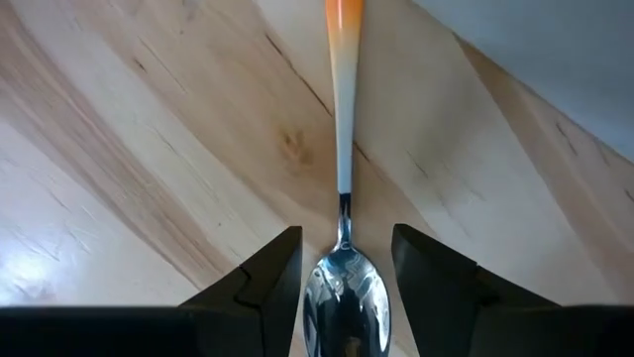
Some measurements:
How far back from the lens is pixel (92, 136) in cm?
Roughly 10.8 centimetres from the viewpoint.

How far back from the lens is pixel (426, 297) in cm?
Roughly 8.1 centimetres from the viewpoint.

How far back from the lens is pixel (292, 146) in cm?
Roughly 11.2 centimetres from the viewpoint.

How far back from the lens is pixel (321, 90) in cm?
Roughly 10.7 centimetres from the viewpoint.

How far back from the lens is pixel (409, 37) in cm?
Roughly 10.3 centimetres from the viewpoint.

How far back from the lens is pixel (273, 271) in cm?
Roughly 7.2 centimetres from the viewpoint.

